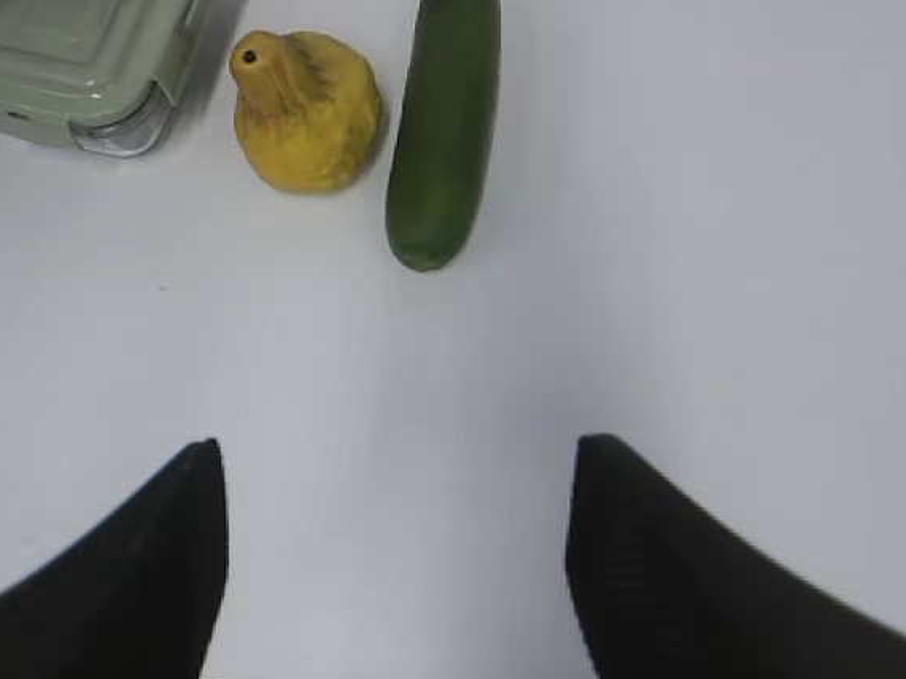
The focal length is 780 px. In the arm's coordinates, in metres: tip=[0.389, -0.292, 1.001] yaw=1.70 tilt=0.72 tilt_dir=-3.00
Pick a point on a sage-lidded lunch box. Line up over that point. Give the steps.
Sage-lidded lunch box: at (61, 59)
Where the gripper would land: (391, 535)
Error right in the image ≈ -0.142 m
Error up in the image ≈ 0.199 m
Image right, in the arm's axes = (cos(yaw), sin(yaw)) = (cos(1.70), sin(1.70)) = (-0.129, 0.992)
Image up, in the arm's axes = (-sin(yaw), cos(yaw)) = (-0.992, -0.129)
Move = error right × image right + error up × image up = -0.142 × (-0.129, 0.992) + 0.199 × (-0.992, -0.129) = (-0.179, -0.167) m
Target = tip + move = (0.389, -0.292) + (-0.179, -0.167) = (0.210, -0.459) m
Distance to move = √((-0.179)² + (-0.167)²) = 0.245 m
Lined up already (within 0.02 m)? 0.245 ≥ 0.02, so no
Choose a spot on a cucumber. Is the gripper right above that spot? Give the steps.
Cucumber: at (445, 128)
Where the gripper would land: (391, 535)
Error right in the image ≈ 0.025 m
Error up in the image ≈ 0.174 m
Image right, in the arm's axes = (cos(yaw), sin(yaw)) = (cos(1.70), sin(1.70)) = (-0.129, 0.992)
Image up, in the arm's axes = (-sin(yaw), cos(yaw)) = (-0.992, -0.129)
Move = error right × image right + error up × image up = 0.025 × (-0.129, 0.992) + 0.174 × (-0.992, -0.129) = (-0.176, 0.002) m
Target = tip + move = (0.389, -0.292) + (-0.176, 0.002) = (0.213, -0.290) m
Distance to move = √((-0.176)² + 0.002²) = 0.176 m
Lined up (within 0.02 m)? 0.176 ≥ 0.02, so no
